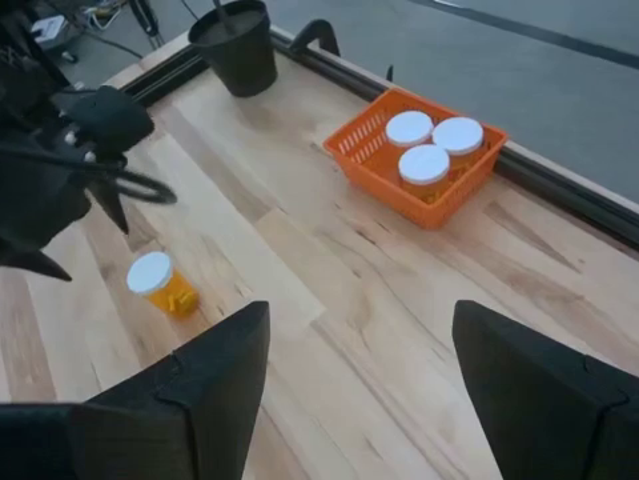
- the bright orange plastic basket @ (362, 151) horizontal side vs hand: Right
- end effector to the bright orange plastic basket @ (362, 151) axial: 401 mm
